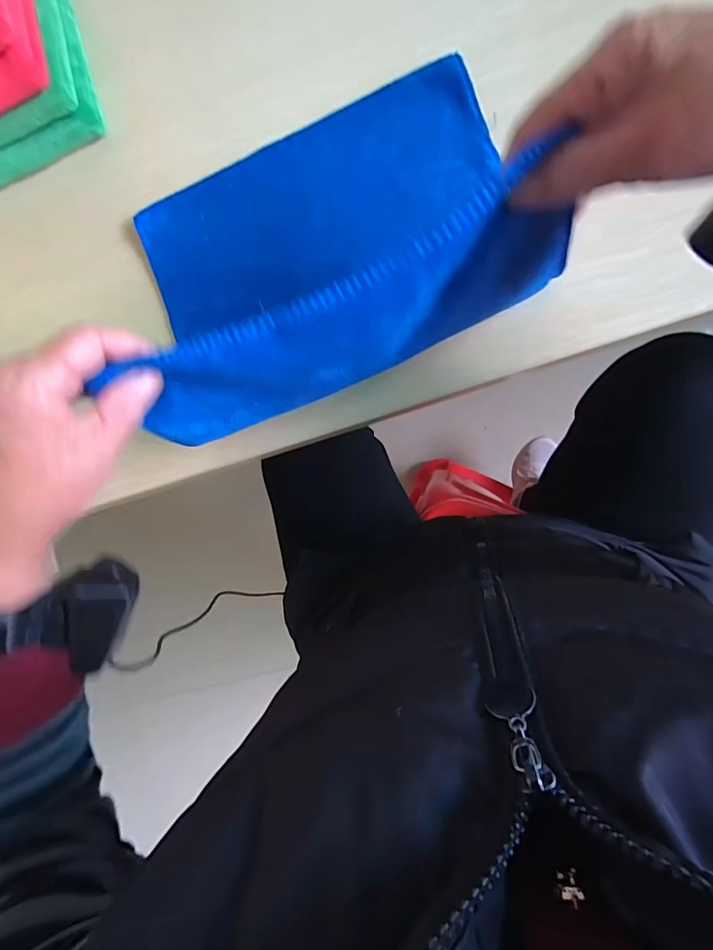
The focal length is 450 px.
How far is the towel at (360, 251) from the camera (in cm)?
28.8
